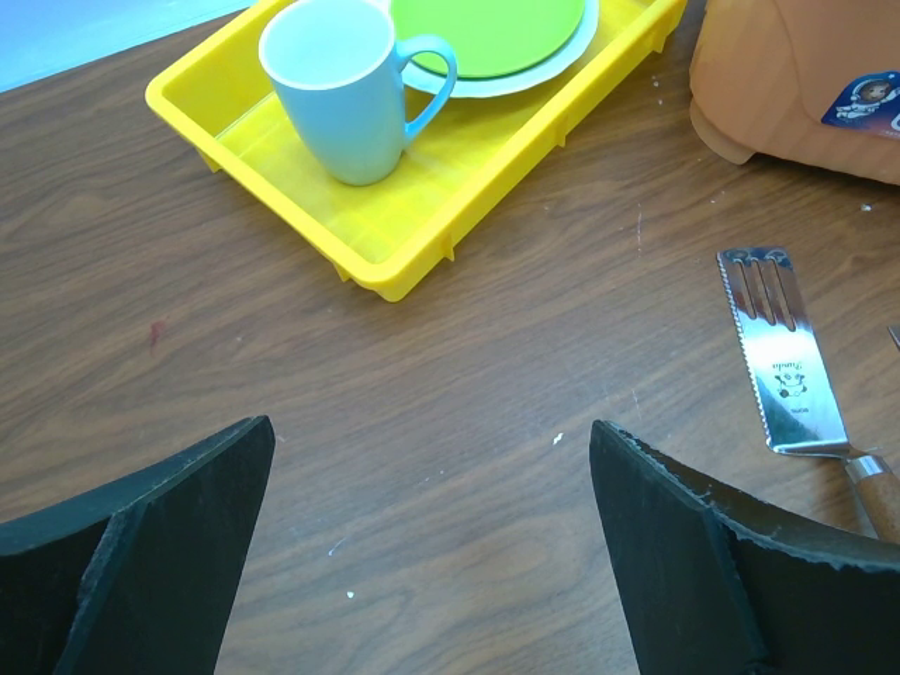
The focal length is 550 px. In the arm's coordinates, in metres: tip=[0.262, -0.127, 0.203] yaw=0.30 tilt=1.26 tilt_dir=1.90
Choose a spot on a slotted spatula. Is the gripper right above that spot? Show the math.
Slotted spatula: at (789, 376)
Going straight down, the gripper lands at: (470, 513)
Gap right in the picture ≈ 0.200 m
Gap up in the picture ≈ 0.078 m
Picture right, in the arm's axes = (cos(yaw), sin(yaw)) = (cos(0.30), sin(0.30)) = (0.955, 0.296)
Picture up, in the arm's axes = (-sin(yaw), cos(yaw)) = (-0.296, 0.955)
Move = gap right × picture right + gap up × picture up = 0.200 × (0.955, 0.296) + 0.078 × (-0.296, 0.955) = (0.168, 0.134) m
Target = tip + move = (0.262, -0.127) + (0.168, 0.134) = (0.430, 0.007) m
Length of the move = √(0.168² + 0.134²) = 0.215 m
Lined up (within 0.02 m)? 0.215 ≥ 0.02, so no
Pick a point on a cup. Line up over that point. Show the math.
Cup: at (332, 56)
Going straight down, the gripper lands at: (470, 513)
Gap right in the picture ≈ -0.078 m
Gap up in the picture ≈ 0.269 m
Picture right, in the arm's axes = (cos(yaw), sin(yaw)) = (cos(0.30), sin(0.30)) = (0.955, 0.296)
Picture up, in the arm's axes = (-sin(yaw), cos(yaw)) = (-0.296, 0.955)
Move = gap right × picture right + gap up × picture up = -0.078 × (0.955, 0.296) + 0.269 × (-0.296, 0.955) = (-0.154, 0.234) m
Target = tip + move = (0.262, -0.127) + (-0.154, 0.234) = (0.108, 0.107) m
Length of the move = √((-0.154)² + 0.234²) = 0.280 m
Lined up before the move (within 0.02 m)? 0.280 ≥ 0.02, so no
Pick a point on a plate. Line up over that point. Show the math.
Plate: at (416, 78)
Going straight down, the gripper lands at: (470, 513)
Gap right in the picture ≈ -0.032 m
Gap up in the picture ≈ 0.300 m
Picture right, in the arm's axes = (cos(yaw), sin(yaw)) = (cos(0.30), sin(0.30)) = (0.955, 0.296)
Picture up, in the arm's axes = (-sin(yaw), cos(yaw)) = (-0.296, 0.955)
Move = gap right × picture right + gap up × picture up = -0.032 × (0.955, 0.296) + 0.300 × (-0.296, 0.955) = (-0.119, 0.277) m
Target = tip + move = (0.262, -0.127) + (-0.119, 0.277) = (0.143, 0.150) m
Length of the move = √((-0.119)² + 0.277²) = 0.301 m
Lined up before the move (within 0.02 m)? 0.301 ≥ 0.02, so no
